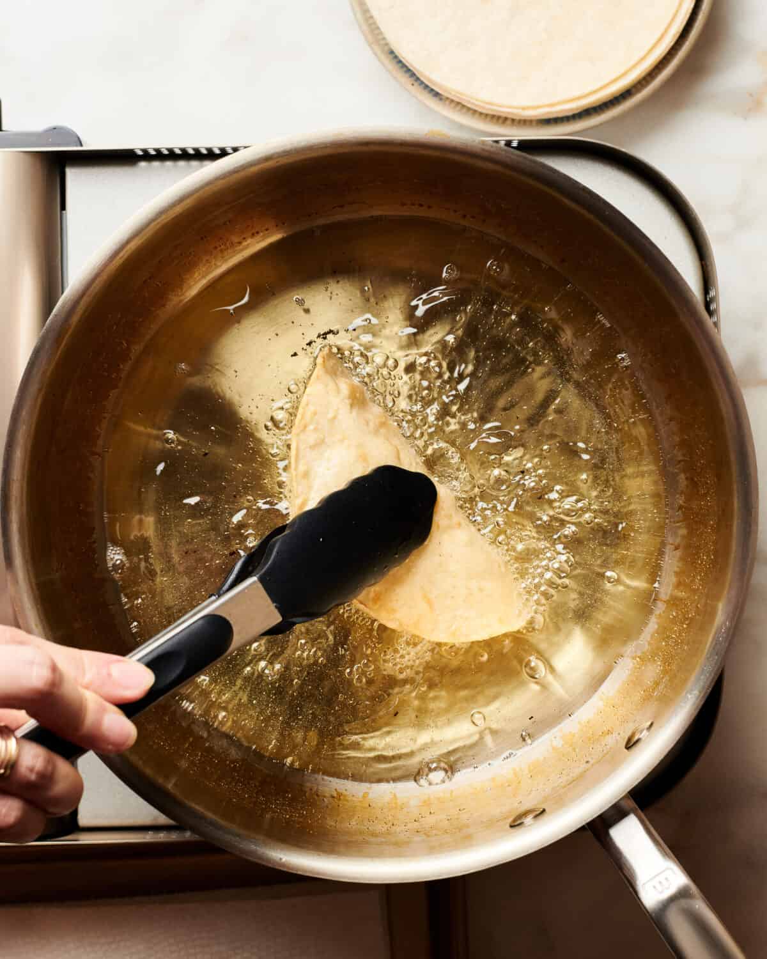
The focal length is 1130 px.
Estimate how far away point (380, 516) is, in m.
0.44
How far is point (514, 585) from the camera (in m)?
0.48
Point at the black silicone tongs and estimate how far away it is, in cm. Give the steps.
Location: (287, 581)
Edges: (43, 745), (431, 483)
Size in the image = √((431 - 43)² + (745 - 483)²) = 468 px
Real size ≈ 17.0 cm
Depth = focal length · real size / size in the image = 1130 · 17.0 / 468 = 41.0 cm
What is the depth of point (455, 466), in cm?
49.0
